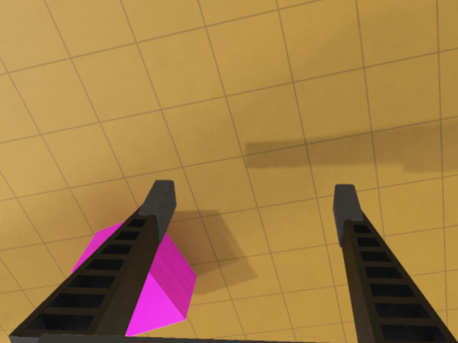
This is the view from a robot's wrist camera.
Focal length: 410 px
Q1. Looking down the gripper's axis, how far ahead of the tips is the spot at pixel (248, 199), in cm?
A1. The spot at pixel (248, 199) is 3.0 cm ahead.

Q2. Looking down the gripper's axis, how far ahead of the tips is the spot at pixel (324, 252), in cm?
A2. The spot at pixel (324, 252) is 3.0 cm ahead.

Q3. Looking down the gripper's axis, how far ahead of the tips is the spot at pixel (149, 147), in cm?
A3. The spot at pixel (149, 147) is 3.1 cm ahead.

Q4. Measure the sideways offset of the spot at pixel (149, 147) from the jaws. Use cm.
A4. It comes to 5.3 cm left.

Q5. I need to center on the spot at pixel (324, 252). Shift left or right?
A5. For the spot at pixel (324, 252), it's right.

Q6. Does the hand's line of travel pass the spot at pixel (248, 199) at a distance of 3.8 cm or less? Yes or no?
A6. yes

